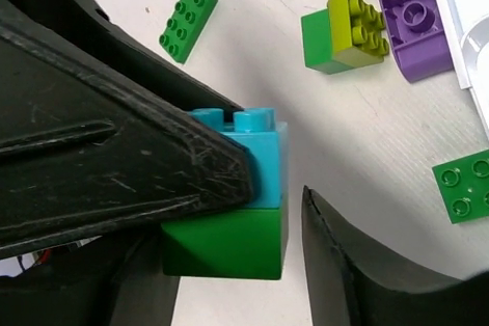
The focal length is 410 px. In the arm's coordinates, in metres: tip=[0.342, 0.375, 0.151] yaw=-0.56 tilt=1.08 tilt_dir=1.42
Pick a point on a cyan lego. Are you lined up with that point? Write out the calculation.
Cyan lego: at (255, 131)
Where the gripper would land if lowered straight down: (244, 198)
Offset right in the picture: about 0.032 m
Offset up in the picture: about 0.019 m
Picture right, in the arm's axes = (cos(yaw), sin(yaw)) = (cos(-0.56), sin(-0.56)) = (0.847, -0.531)
Picture up, in the arm's axes = (-sin(yaw), cos(yaw)) = (0.531, 0.847)
Move = offset right * picture right + offset up * picture up = 0.032 * (0.847, -0.531) + 0.019 * (0.531, 0.847) = (0.037, -0.001) m
Target = tip + move = (0.342, 0.375) + (0.037, -0.001) = (0.379, 0.374) m
Distance to move = sqrt(0.037^2 + (-0.001)^2) = 0.037 m
Lined up (within 0.02 m)? 0.037 >= 0.02, so no
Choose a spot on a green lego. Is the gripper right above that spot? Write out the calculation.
Green lego: at (470, 184)
Where the gripper would land if lowered straight down: (244, 198)
Offset right in the picture: about 0.056 m
Offset up in the picture: about 0.005 m
Picture right, in the arm's axes = (cos(yaw), sin(yaw)) = (cos(-0.56), sin(-0.56)) = (0.847, -0.531)
Picture up, in the arm's axes = (-sin(yaw), cos(yaw)) = (0.531, 0.847)
Move = offset right * picture right + offset up * picture up = 0.056 * (0.847, -0.531) + 0.005 * (0.531, 0.847) = (0.050, -0.026) m
Target = tip + move = (0.342, 0.375) + (0.050, -0.026) = (0.392, 0.349) m
Distance to move = sqrt(0.050^2 + (-0.026)^2) = 0.056 m
Lined up (within 0.02 m)? 0.056 >= 0.02, so no
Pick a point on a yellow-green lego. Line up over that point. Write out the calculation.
Yellow-green lego: at (357, 23)
Where the gripper would land if lowered straight down: (244, 198)
Offset right in the picture: about 0.005 m
Offset up in the picture: about 0.093 m
Picture right, in the arm's axes = (cos(yaw), sin(yaw)) = (cos(-0.56), sin(-0.56)) = (0.847, -0.531)
Picture up, in the arm's axes = (-sin(yaw), cos(yaw)) = (0.531, 0.847)
Move = offset right * picture right + offset up * picture up = 0.005 * (0.847, -0.531) + 0.093 * (0.531, 0.847) = (0.054, 0.076) m
Target = tip + move = (0.342, 0.375) + (0.054, 0.076) = (0.396, 0.451) m
Distance to move = sqrt(0.054^2 + 0.076^2) = 0.093 m
Lined up before moving (within 0.02 m)? 0.093 >= 0.02, so no
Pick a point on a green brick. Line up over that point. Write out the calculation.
Green brick: at (316, 27)
Where the gripper would land if lowered straight down: (244, 198)
Offset right in the picture: about -0.023 m (measured in the arm's xy plane; from this camera angle, the point appears right of the landing spot)
Offset up in the picture: about 0.097 m
Picture right, in the arm's axes = (cos(yaw), sin(yaw)) = (cos(-0.56), sin(-0.56)) = (0.847, -0.531)
Picture up, in the arm's axes = (-sin(yaw), cos(yaw)) = (0.531, 0.847)
Move = offset right * picture right + offset up * picture up = -0.023 * (0.847, -0.531) + 0.097 * (0.531, 0.847) = (0.032, 0.094) m
Target = tip + move = (0.342, 0.375) + (0.032, 0.094) = (0.374, 0.469) m
Distance to move = sqrt(0.032^2 + 0.094^2) = 0.099 m
Lined up before moving (within 0.02 m)? 0.099 >= 0.02, so no
